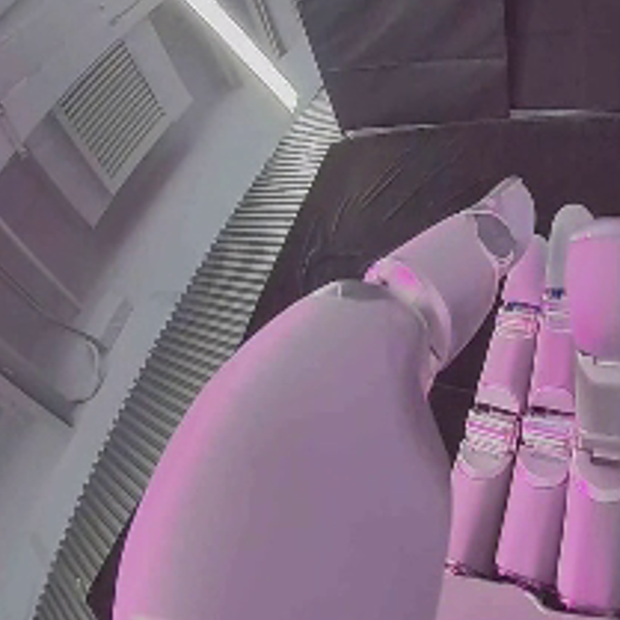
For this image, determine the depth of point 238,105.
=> 2.05 meters
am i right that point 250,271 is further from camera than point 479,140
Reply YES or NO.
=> YES
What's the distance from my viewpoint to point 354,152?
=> 1.40 meters
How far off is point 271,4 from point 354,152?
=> 1.35 meters
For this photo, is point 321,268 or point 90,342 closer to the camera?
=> point 321,268
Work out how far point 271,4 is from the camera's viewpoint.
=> 2.20 meters
